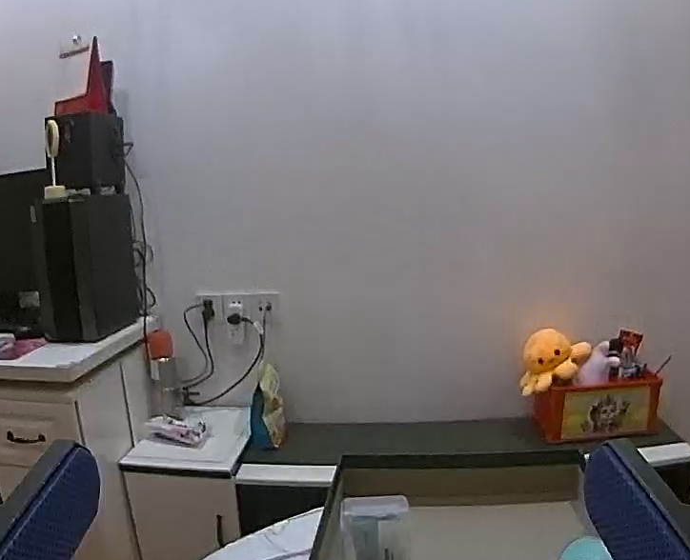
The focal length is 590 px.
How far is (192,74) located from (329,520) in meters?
1.392

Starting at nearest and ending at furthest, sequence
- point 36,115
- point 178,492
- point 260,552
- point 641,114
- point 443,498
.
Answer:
point 260,552, point 443,498, point 178,492, point 641,114, point 36,115

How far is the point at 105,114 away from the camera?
1.387 m

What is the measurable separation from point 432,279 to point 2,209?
1246mm

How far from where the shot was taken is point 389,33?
1.510 metres

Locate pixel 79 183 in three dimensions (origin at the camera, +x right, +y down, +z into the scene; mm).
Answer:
(-654, -238, 1332)

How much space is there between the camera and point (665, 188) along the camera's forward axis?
59.23 inches

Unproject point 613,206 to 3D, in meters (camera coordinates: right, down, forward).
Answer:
(0.754, -0.206, 1.522)

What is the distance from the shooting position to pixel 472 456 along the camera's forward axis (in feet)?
2.004

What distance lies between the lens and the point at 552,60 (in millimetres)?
1487

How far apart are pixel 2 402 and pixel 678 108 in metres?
1.941

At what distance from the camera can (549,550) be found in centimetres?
49.5

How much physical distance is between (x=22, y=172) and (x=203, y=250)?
22.93 inches

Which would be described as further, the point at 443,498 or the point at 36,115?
the point at 36,115

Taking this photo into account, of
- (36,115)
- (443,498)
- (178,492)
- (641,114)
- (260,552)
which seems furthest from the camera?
(36,115)

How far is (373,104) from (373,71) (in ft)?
0.300

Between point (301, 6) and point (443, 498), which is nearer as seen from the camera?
point (443, 498)

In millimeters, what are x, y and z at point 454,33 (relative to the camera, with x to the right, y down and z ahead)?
(302, -677, 1498)

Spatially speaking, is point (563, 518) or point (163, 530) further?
point (163, 530)

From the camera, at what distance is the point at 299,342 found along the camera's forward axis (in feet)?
5.335

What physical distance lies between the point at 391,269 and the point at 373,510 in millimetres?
1153

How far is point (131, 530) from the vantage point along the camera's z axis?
1.323 metres

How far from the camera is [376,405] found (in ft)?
5.362
